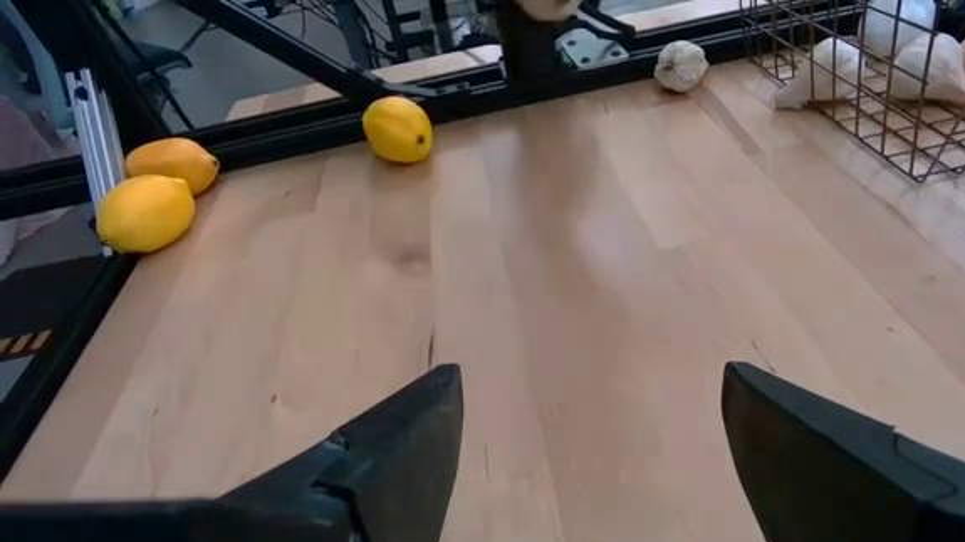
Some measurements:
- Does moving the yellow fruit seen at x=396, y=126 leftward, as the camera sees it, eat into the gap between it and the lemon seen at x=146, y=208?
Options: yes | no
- yes
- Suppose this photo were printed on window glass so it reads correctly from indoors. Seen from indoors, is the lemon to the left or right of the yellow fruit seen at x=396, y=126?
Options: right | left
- left
